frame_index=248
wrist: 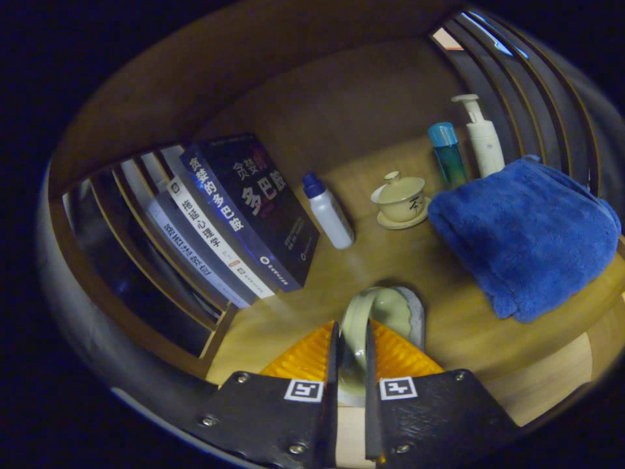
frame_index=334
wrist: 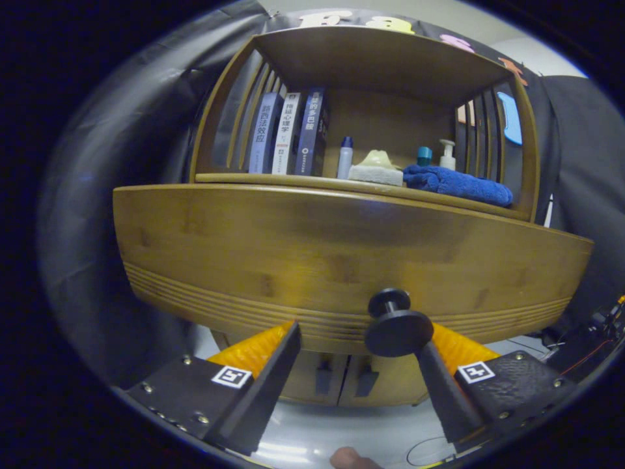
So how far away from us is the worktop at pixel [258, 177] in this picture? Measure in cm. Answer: 25.9
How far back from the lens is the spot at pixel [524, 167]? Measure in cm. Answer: 20.6
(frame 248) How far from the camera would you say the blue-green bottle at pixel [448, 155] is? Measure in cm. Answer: 22.3
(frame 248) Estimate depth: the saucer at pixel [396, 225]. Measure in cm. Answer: 28.9
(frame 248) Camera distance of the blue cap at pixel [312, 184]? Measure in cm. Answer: 30.0
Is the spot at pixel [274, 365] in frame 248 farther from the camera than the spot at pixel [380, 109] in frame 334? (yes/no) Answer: no
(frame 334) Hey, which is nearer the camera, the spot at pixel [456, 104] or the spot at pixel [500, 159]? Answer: spot at pixel [500, 159]
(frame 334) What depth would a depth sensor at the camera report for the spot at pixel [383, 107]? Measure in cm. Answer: 52.0
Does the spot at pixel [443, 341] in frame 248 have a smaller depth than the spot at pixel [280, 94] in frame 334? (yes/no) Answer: yes
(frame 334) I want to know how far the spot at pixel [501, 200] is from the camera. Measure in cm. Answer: 25.1
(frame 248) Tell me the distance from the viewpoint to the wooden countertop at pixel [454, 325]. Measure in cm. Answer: 13.5
